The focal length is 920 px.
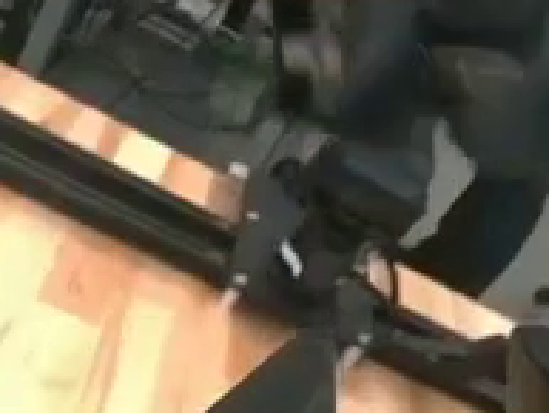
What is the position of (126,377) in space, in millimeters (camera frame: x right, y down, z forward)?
(-91, 106, 584)

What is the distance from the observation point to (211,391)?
2.012 feet

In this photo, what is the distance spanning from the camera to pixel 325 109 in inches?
14.42

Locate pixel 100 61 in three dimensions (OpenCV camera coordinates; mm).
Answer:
(-460, -390, 2517)

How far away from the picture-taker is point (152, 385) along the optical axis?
1.928ft

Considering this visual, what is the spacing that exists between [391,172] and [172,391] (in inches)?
8.68

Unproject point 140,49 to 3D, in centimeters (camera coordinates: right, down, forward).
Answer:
(-39.2, -46.6, 278.3)

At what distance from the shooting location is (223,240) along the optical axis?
751mm

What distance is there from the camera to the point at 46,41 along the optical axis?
1.97 meters

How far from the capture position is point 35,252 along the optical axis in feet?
2.12

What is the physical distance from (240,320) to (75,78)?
1779mm

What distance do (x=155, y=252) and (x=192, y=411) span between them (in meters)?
0.16

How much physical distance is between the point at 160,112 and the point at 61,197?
6.357 feet

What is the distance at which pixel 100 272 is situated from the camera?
66.3cm

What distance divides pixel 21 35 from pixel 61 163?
1.91 m

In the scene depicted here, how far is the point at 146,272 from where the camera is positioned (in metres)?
0.69

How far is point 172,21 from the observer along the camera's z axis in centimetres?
305.4
